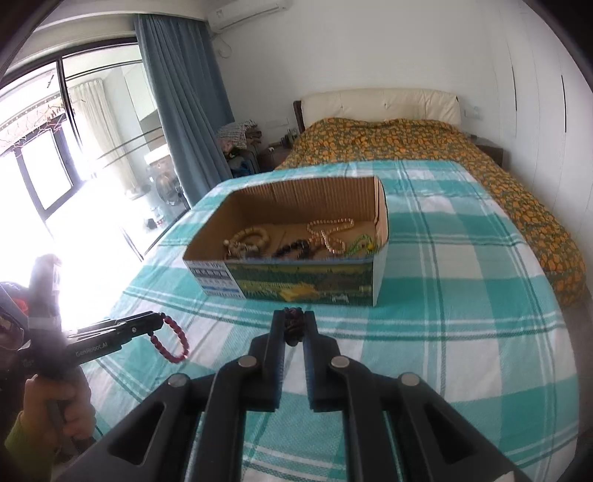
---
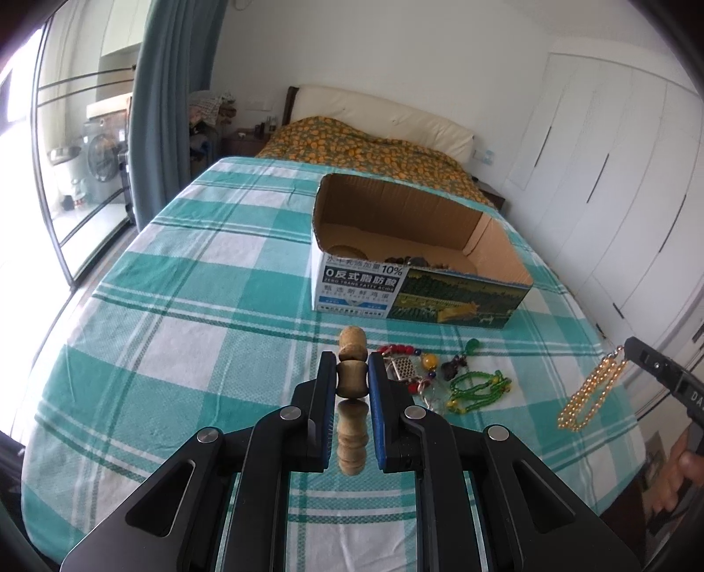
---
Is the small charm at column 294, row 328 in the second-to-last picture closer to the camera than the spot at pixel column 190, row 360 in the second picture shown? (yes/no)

Yes

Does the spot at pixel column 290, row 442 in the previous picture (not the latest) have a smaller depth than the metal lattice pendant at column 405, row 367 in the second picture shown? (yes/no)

Yes

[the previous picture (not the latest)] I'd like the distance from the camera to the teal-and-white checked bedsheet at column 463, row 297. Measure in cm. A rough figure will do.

24

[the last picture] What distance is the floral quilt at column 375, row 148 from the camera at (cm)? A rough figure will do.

193

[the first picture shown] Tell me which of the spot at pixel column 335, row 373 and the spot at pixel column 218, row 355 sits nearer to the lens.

spot at pixel column 335, row 373

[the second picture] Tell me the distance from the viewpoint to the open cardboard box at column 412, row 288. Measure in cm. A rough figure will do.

29

